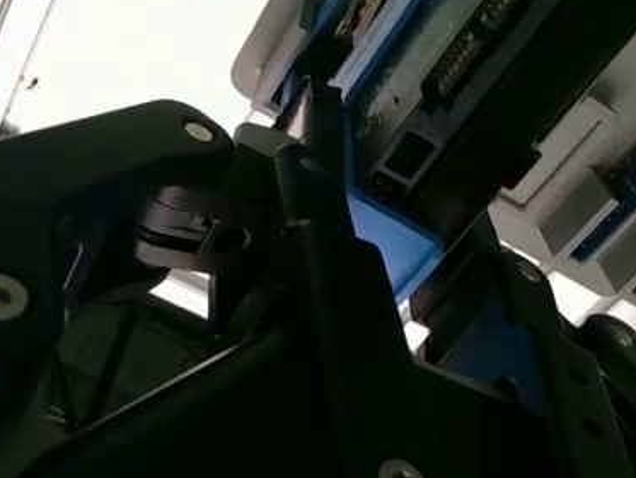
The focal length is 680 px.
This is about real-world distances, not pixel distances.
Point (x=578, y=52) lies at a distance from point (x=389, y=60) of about 4.5 centimeters.
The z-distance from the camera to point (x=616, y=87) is 25.9 centimeters.
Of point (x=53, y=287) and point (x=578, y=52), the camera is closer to point (x=53, y=287).
